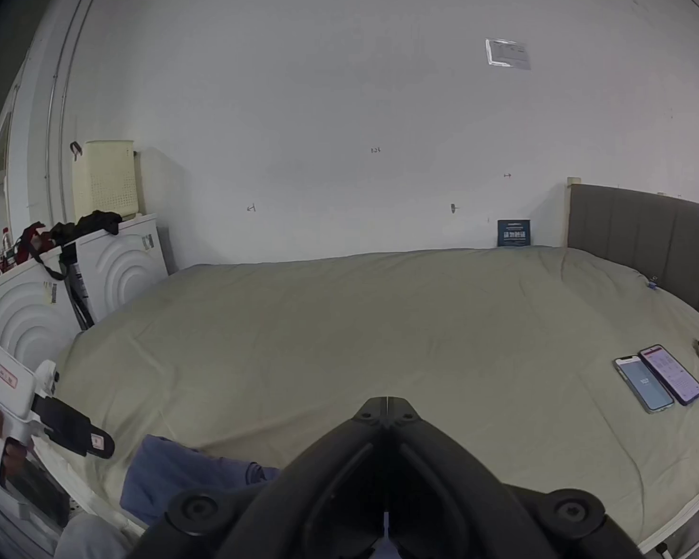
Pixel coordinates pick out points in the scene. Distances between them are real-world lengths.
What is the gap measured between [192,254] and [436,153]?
4.605ft

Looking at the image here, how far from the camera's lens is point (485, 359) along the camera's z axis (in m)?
0.417

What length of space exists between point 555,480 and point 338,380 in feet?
1.159

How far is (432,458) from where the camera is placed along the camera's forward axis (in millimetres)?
62

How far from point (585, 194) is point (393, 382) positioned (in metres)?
1.124

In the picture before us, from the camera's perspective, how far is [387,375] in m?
0.426

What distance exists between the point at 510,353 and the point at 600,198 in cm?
85.9

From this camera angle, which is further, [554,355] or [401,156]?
[401,156]

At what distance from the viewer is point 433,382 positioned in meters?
0.393

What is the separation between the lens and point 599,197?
0.707 meters

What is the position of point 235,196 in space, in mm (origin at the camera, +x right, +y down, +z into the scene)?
(-588, -412, 1267)

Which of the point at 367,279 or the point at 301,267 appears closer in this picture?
the point at 367,279

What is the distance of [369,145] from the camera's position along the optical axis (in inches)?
43.08

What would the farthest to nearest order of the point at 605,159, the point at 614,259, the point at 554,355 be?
the point at 605,159, the point at 614,259, the point at 554,355

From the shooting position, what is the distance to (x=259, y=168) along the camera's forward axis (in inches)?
47.33

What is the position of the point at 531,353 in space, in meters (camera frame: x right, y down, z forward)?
(0.325, 0.136, 0.400)

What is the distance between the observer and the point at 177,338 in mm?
617

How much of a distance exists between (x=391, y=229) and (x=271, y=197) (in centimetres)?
59.1

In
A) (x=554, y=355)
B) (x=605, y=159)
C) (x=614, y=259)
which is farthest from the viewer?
(x=605, y=159)

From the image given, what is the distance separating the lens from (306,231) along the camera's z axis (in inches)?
49.78

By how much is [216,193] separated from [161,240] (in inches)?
21.38

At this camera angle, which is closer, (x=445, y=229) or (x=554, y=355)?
(x=554, y=355)

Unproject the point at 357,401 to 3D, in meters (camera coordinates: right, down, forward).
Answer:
(0.008, 0.184, 0.382)
